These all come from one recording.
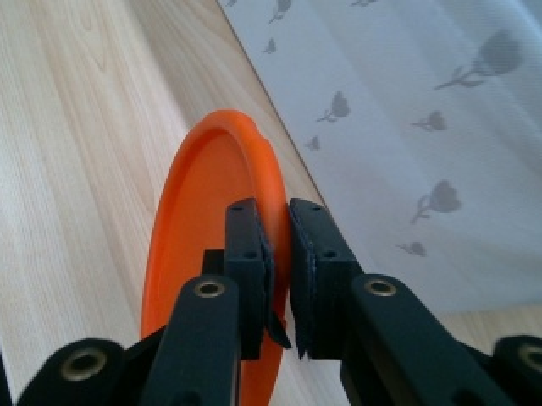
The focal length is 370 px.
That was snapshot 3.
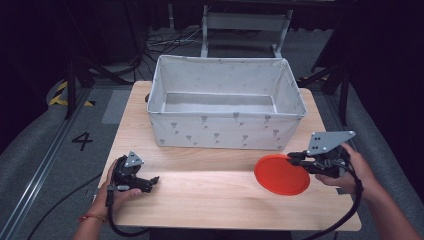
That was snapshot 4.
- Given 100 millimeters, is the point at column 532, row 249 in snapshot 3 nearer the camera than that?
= No.
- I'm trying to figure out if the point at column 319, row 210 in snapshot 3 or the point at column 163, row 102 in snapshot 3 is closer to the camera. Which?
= point at column 319, row 210 in snapshot 3
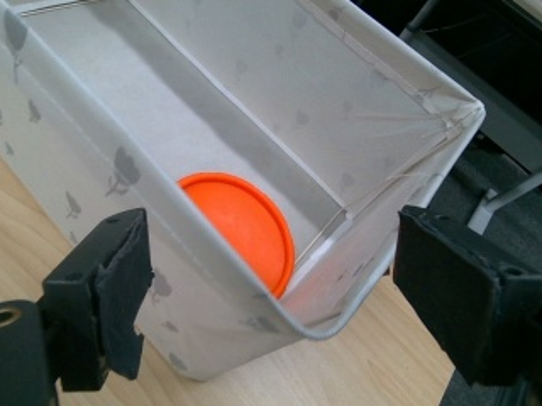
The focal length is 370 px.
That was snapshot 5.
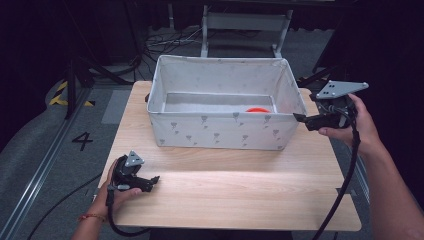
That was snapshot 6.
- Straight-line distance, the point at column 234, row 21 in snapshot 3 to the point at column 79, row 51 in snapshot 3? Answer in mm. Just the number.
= 149
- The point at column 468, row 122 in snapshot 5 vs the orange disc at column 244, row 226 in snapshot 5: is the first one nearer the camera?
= Yes.
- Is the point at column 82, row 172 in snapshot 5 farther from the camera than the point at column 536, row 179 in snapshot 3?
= Yes.
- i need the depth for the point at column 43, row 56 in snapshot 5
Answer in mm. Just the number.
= 173
